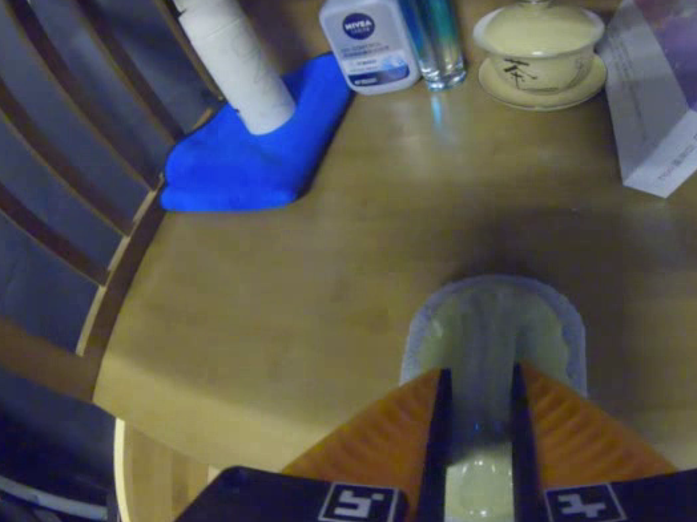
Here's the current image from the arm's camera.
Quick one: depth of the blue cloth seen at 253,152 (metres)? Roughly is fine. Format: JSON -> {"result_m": 0.29}
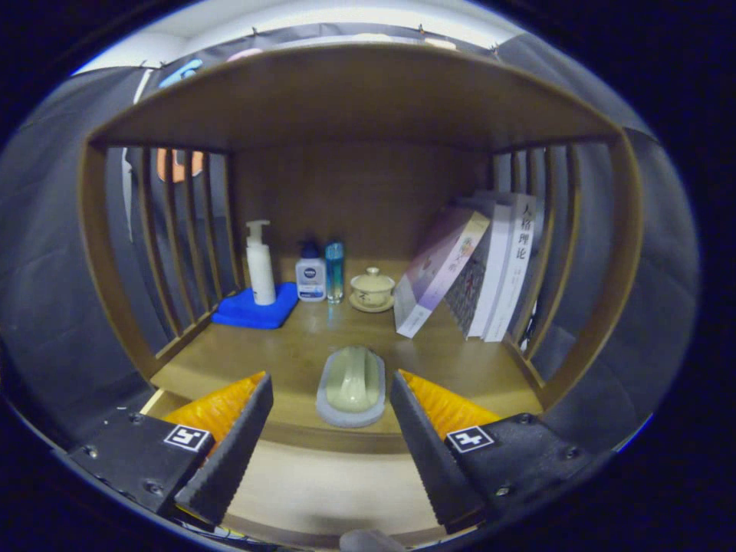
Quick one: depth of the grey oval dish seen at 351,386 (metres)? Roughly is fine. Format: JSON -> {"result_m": 0.22}
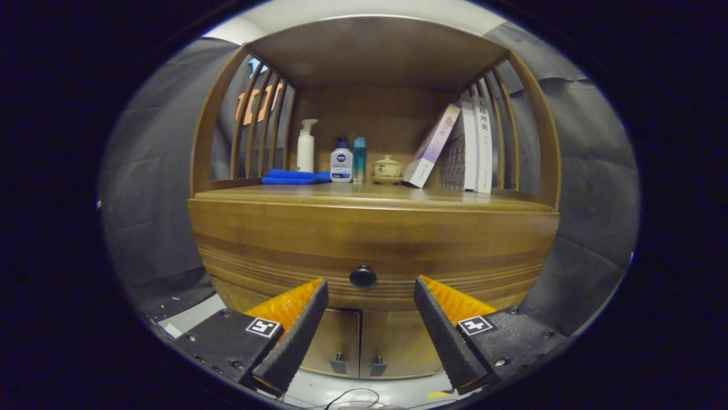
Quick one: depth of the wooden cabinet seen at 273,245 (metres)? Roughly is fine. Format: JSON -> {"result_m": 0.18}
